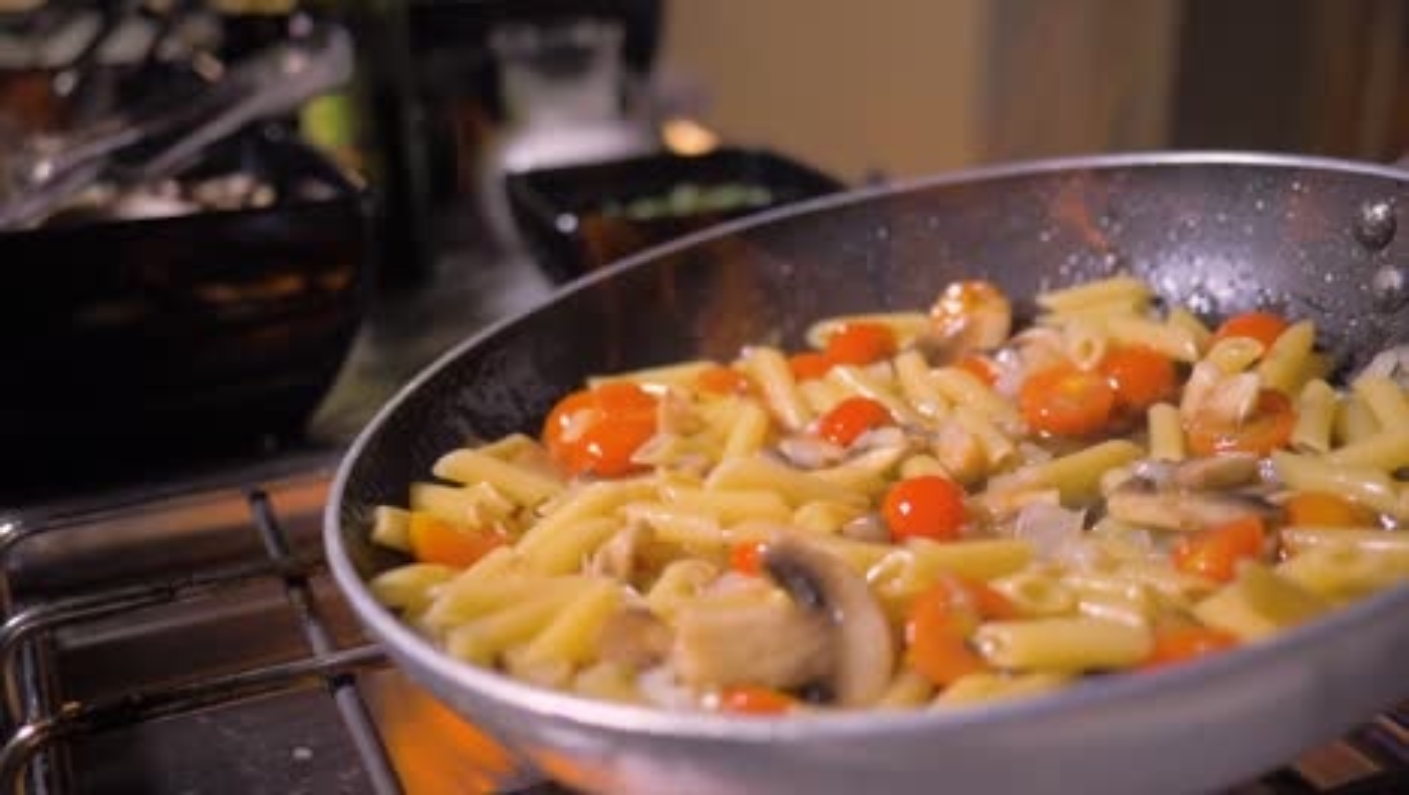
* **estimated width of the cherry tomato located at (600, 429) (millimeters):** 27
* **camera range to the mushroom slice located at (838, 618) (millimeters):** 558
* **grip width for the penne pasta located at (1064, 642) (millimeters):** 12
